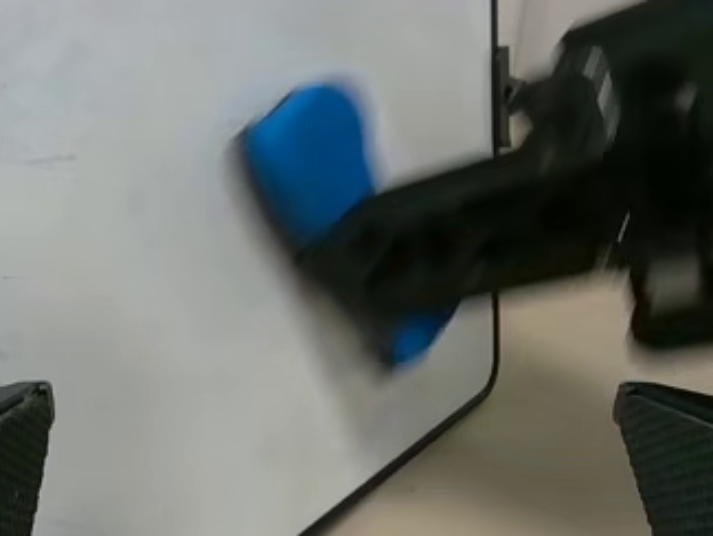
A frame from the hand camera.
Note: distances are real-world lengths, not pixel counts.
distance from the point at <20, 501> to the point at <453, 51> is roughly 20.4 cm
The estimated depth of the point at <249, 293> from the camera is 19.4 cm.
The segment joining the point at <249, 293> and the point at <18, 394> has a length of 10.3 cm.
Between the point at <453, 51> and the point at <18, 394>, the one closer to the camera is the point at <18, 394>.
Relative to the camera, the point at <674, 179> sits at a depth of 15.3 cm.
